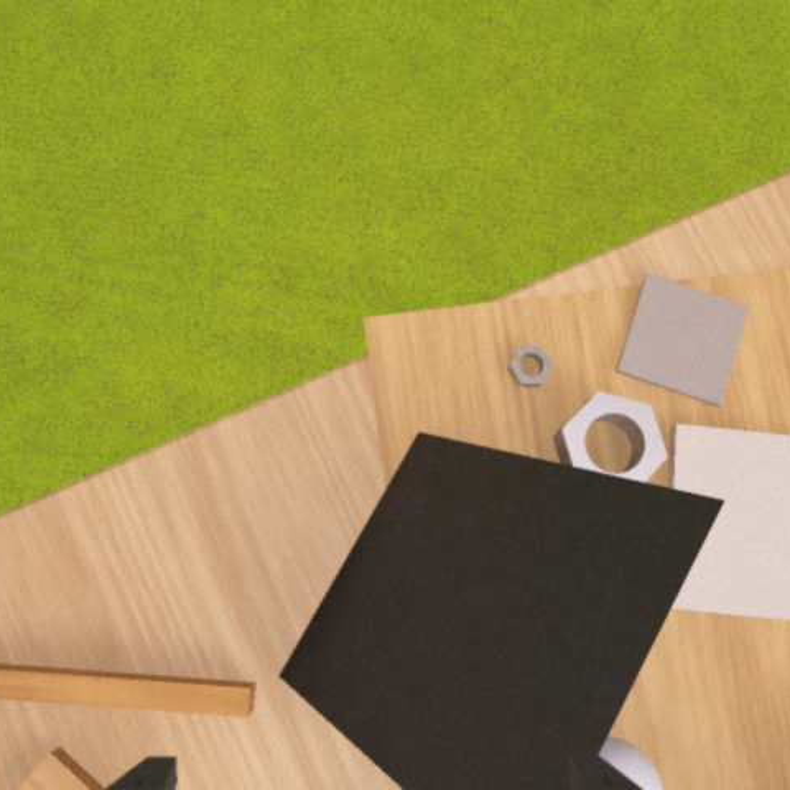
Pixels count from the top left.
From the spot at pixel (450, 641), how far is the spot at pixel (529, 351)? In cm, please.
14.2
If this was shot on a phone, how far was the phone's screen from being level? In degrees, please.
11
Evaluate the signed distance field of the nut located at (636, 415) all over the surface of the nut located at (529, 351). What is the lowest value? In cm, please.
1.9
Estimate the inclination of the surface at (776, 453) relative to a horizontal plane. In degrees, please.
0
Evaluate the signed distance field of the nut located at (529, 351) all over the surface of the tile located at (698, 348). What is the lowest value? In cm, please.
2.9
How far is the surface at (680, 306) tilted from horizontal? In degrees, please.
0
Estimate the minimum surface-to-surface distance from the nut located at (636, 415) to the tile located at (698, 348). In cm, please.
1.4
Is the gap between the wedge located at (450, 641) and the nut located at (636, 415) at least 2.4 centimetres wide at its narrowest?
No
